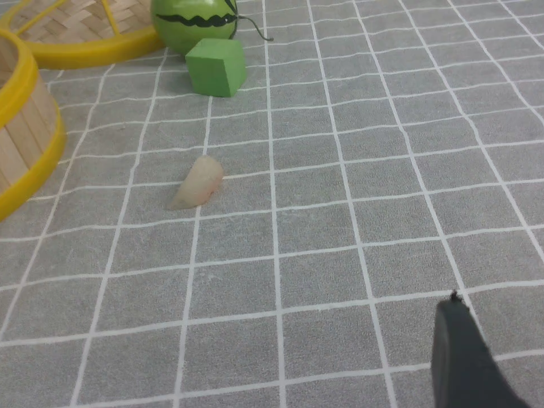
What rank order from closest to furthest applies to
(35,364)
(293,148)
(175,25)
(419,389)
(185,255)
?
(419,389)
(35,364)
(185,255)
(293,148)
(175,25)

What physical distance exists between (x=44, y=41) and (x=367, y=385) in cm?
45.1

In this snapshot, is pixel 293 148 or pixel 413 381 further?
pixel 293 148

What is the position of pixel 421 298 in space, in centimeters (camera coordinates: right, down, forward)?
(7.8, 5.0, 26.4)

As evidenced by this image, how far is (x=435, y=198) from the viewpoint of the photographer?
31.8cm

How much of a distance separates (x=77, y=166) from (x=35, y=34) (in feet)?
0.698

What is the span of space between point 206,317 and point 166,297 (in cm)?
2.8

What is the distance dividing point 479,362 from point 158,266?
243mm

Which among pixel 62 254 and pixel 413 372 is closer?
pixel 413 372

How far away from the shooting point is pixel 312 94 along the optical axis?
0.425 meters

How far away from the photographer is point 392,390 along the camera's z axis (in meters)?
0.230

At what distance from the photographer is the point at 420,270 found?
27.8cm

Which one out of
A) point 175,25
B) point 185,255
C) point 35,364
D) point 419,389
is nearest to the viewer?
point 419,389

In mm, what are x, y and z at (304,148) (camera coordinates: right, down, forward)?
(23, -40, 372)

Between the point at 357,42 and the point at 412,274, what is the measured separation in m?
0.281

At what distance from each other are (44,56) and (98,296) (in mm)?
303

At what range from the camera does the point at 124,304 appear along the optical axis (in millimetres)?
288

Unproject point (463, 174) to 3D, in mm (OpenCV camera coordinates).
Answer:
(126, -19, 331)

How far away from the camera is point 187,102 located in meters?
0.437

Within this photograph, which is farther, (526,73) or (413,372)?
(526,73)

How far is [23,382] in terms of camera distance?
0.260 metres

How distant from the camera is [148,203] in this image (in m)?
0.347

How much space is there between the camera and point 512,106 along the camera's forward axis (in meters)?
0.380
